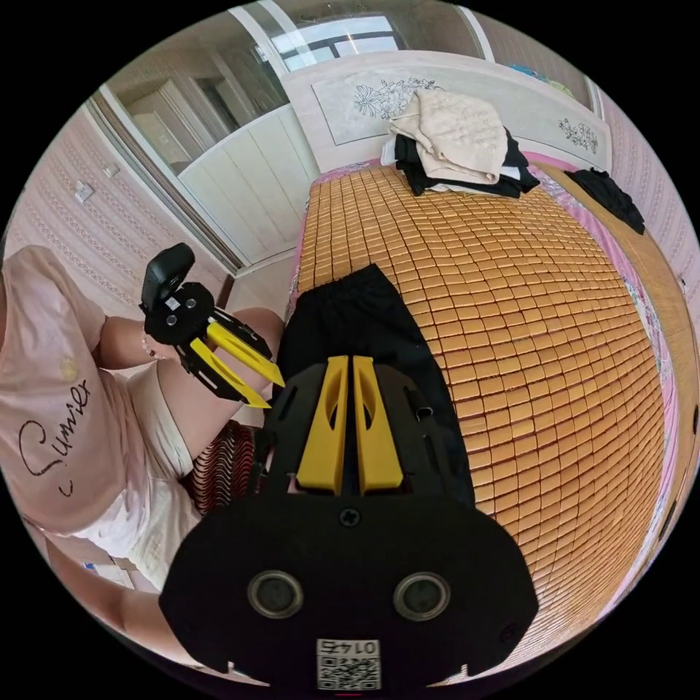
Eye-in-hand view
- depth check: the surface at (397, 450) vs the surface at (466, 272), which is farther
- The surface at (466, 272)
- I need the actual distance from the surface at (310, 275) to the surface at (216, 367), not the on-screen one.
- 23.7 centimeters
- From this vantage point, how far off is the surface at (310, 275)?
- 33.9 centimeters
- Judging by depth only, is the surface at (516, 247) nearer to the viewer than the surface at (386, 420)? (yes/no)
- No
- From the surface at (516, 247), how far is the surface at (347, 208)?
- 36.6 centimeters
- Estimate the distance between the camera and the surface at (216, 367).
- 16.4 centimeters
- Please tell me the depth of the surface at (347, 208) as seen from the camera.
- 40.7 centimeters
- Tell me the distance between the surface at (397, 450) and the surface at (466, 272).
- 29.0 centimeters
